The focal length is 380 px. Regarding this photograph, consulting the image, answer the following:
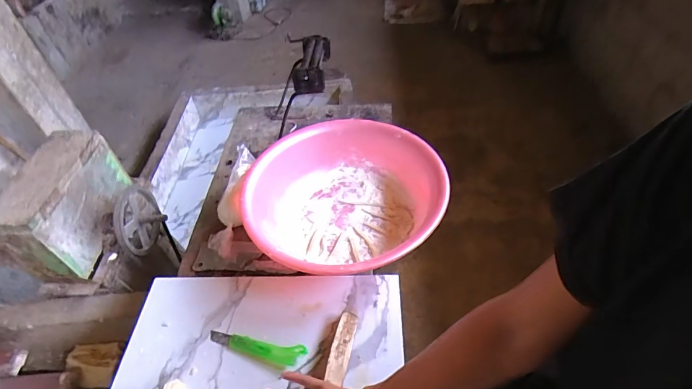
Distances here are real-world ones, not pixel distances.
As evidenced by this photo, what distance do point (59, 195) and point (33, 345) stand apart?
501 millimetres

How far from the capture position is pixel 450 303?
168.5cm

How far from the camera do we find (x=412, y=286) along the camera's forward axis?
1689 mm

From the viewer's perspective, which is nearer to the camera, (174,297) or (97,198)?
(174,297)

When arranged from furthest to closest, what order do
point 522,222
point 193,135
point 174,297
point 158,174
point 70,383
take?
point 193,135 > point 158,174 > point 522,222 > point 70,383 > point 174,297

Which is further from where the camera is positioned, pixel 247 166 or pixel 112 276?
pixel 112 276

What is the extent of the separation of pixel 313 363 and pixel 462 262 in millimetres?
1277

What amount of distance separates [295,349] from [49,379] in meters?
0.811

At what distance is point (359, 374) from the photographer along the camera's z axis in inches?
24.70

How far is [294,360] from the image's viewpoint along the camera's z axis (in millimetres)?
649

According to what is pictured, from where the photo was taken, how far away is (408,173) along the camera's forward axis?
922 mm

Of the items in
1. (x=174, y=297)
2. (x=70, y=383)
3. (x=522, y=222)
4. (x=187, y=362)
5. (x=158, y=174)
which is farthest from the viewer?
(x=158, y=174)

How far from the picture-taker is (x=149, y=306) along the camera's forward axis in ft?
2.466

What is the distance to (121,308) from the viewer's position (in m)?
1.012

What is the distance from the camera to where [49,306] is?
1022mm

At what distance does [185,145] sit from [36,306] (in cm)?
153.0

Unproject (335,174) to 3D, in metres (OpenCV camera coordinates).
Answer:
(-0.028, -0.050, 0.975)

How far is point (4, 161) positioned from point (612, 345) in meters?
2.187

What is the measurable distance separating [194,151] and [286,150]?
1.834 meters

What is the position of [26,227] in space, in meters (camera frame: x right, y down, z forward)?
(-0.712, 0.074, 0.850)

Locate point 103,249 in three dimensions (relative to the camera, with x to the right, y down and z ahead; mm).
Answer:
(-683, 156, 1075)

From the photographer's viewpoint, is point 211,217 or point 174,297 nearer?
point 174,297

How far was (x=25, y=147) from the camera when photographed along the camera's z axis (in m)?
1.729
